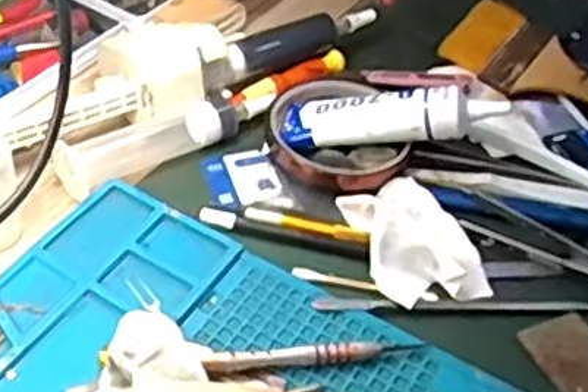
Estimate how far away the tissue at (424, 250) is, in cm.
47.2
